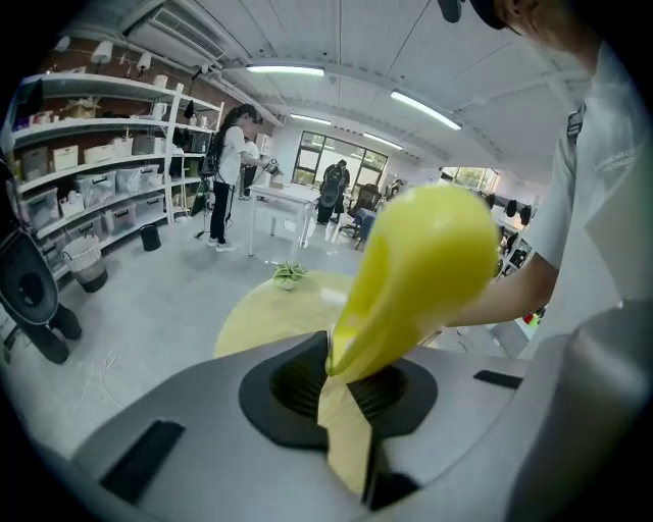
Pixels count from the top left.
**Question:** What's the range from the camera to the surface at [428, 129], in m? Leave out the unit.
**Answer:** 2.46

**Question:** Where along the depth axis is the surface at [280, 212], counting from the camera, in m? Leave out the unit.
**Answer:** 1.47

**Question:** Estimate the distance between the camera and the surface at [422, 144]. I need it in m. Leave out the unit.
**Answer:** 3.18

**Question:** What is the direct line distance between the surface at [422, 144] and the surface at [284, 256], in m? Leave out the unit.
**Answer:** 4.50

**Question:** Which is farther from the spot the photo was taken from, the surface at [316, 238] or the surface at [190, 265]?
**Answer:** surface at [316, 238]

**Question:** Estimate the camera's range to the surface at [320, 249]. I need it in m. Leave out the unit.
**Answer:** 2.35

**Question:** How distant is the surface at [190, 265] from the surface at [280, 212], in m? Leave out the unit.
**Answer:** 1.07

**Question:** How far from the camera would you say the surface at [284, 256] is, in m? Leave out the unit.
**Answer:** 1.87

